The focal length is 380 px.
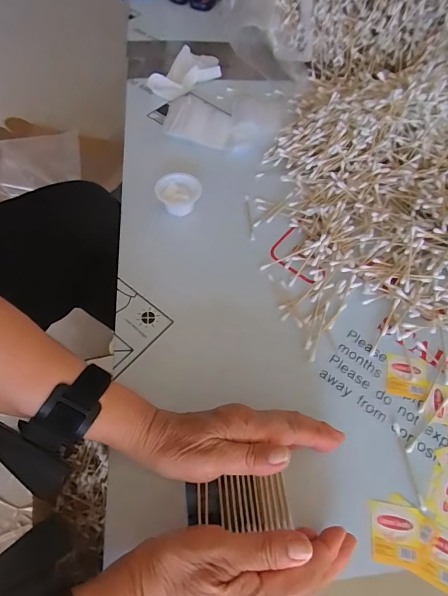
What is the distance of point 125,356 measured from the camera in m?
0.371

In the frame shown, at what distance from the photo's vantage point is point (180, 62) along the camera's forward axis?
60.2cm

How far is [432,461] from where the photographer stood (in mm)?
338

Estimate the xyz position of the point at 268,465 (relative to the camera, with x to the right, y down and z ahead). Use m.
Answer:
(0.031, 0.116, 0.260)

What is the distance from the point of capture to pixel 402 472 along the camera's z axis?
33.3cm

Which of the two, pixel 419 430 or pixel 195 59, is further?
pixel 195 59

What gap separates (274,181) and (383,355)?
0.862 feet

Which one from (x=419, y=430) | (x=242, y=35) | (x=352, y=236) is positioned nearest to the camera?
(x=419, y=430)

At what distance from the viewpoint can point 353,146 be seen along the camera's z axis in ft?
1.568

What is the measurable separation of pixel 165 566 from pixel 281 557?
0.071 meters

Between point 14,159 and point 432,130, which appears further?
point 14,159

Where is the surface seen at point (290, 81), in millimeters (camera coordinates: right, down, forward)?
(106, -350, 605)

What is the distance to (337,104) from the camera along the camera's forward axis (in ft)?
1.625

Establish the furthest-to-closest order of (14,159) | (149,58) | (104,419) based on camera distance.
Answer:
(14,159) → (149,58) → (104,419)

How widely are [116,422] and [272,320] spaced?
191 mm

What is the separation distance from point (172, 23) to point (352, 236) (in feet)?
1.951

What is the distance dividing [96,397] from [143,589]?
12.1cm

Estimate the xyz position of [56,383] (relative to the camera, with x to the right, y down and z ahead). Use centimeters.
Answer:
(-11.7, 5.9, 26.2)

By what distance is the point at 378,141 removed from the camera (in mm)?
490

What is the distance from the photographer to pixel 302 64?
0.595m

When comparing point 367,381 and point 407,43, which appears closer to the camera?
point 367,381

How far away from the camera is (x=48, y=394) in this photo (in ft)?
0.851

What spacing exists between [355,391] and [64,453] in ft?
0.865
